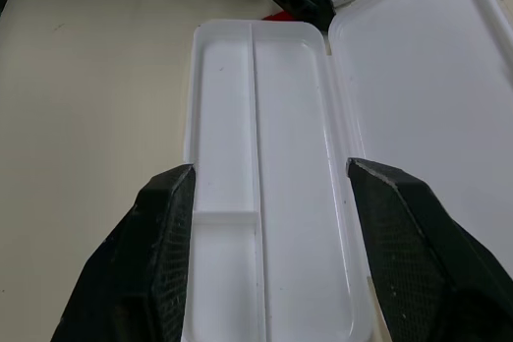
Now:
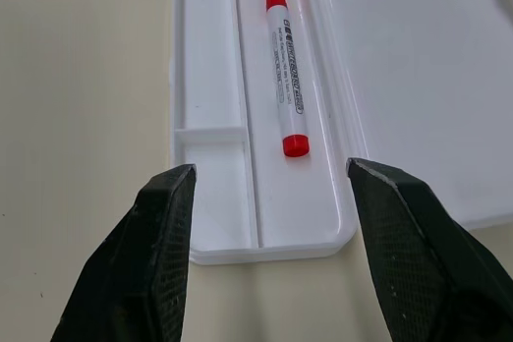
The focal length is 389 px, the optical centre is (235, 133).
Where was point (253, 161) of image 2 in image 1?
[263, 246]
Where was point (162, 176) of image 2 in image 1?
on the gripper
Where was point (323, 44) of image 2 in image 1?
[341, 123]
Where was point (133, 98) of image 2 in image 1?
[143, 170]
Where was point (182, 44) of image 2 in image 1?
[197, 115]
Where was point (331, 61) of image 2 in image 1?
[349, 142]
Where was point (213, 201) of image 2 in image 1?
[220, 290]
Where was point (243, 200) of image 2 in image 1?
[251, 290]
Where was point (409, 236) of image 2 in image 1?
on the gripper
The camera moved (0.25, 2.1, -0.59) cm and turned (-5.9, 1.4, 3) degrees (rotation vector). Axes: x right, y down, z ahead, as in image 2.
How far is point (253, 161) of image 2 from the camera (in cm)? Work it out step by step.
Match in image 1: (263, 246)
Lens distortion: small
Without the rotation = (263, 246) rotated by (5.9, -1.4, -3) degrees = (258, 202)
Parallax in y = 202 - 161 = 41 px
Pixels from centre = 202 - 133 = 69 px
Depth = (focal length · move down - pixels from centre · move ahead) / parallax = (389 · 2.1 - 69 · (-0.59)) / 41 = (816.9 - (-40.71)) / 41 = 857.61 / 41 = 20.9 cm
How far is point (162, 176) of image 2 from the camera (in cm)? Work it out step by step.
Match in image 1: it moves with the camera, so can't triangulate
Depth by eye ≈ 9.1 cm
